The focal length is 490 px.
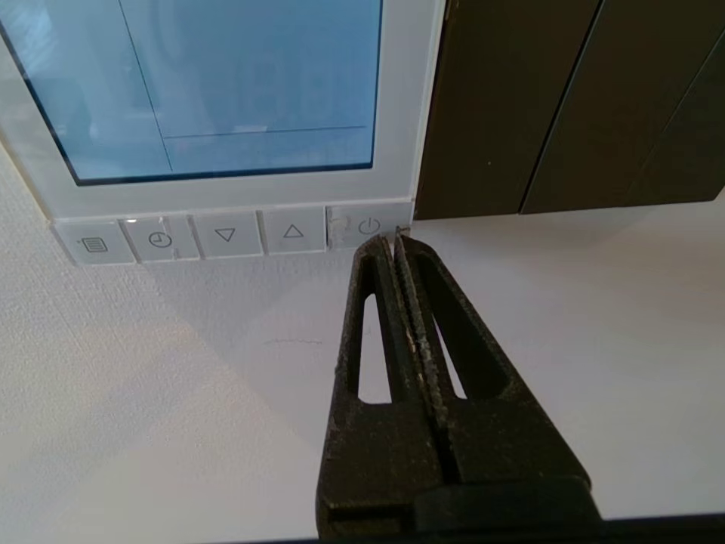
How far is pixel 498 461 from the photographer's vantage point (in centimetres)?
7.3

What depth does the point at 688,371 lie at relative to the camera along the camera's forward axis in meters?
0.25

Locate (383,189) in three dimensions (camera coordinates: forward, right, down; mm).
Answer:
(108, 4, -18)

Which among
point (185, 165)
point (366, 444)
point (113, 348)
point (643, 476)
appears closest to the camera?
point (366, 444)

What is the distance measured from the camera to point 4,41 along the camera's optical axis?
75 mm

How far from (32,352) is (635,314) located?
0.23 m

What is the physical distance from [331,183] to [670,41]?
72mm

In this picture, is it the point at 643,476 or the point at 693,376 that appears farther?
the point at 643,476

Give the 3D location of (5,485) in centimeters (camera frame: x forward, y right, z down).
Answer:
(24.5, -19.1, 11.4)

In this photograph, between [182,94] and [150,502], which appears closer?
[182,94]

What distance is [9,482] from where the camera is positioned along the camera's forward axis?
0.24m

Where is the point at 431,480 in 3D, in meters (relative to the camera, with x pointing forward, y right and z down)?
(0.071, 0.010, 0.030)

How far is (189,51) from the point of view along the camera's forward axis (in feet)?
0.27

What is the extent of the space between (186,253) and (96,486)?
21.5cm

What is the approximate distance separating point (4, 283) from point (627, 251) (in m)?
0.20

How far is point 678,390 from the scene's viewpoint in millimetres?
259

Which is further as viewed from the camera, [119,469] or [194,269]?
[119,469]

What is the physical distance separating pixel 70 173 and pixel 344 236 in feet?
0.20

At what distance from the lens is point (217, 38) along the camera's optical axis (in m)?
0.08

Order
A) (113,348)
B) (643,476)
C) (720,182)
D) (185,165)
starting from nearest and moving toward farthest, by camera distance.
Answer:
(185,165)
(720,182)
(113,348)
(643,476)

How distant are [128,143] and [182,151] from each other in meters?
0.01

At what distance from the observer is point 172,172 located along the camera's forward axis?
0.10 metres

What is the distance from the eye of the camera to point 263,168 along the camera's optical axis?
100 millimetres
